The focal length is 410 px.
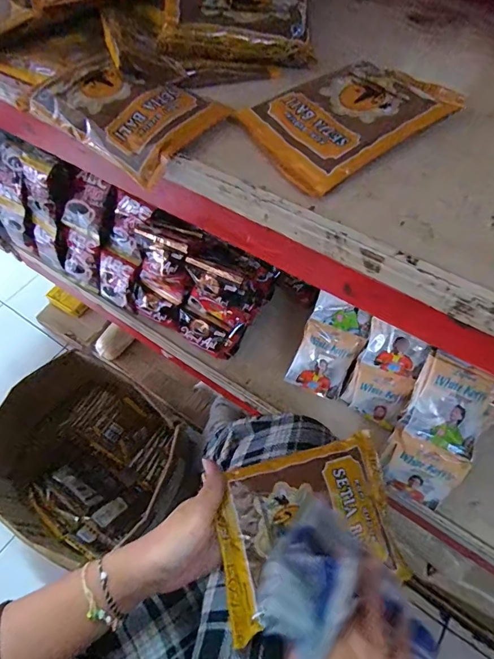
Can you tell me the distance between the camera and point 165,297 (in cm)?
66.0

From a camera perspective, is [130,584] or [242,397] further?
[242,397]

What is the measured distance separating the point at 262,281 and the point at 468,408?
336 millimetres

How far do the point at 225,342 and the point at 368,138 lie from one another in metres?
0.40

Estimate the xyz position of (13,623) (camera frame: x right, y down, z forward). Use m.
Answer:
(-0.187, 0.235, 0.331)

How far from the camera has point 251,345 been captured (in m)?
0.70

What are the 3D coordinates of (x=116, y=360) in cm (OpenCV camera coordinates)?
(-35.8, 8.6, 113.6)

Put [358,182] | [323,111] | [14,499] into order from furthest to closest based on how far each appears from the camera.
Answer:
[14,499], [323,111], [358,182]

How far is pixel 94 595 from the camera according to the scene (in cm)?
33.1

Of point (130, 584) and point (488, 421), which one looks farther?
point (488, 421)

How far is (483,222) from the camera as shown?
0.27m

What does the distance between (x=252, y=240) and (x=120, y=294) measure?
1.397 feet

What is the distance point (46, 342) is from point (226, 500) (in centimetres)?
137.6

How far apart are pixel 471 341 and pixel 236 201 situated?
0.604ft

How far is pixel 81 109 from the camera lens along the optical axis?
1.033 feet

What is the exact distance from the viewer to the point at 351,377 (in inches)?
23.20

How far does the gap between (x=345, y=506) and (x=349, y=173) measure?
287 millimetres

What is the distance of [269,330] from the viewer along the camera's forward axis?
2.316 ft

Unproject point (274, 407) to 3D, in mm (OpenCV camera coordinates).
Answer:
(41, 118, 621)

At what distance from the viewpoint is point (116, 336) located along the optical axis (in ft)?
3.76

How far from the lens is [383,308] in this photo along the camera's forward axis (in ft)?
0.96

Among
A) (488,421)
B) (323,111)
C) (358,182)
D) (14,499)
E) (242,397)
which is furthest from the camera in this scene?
(14,499)

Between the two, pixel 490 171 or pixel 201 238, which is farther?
pixel 201 238
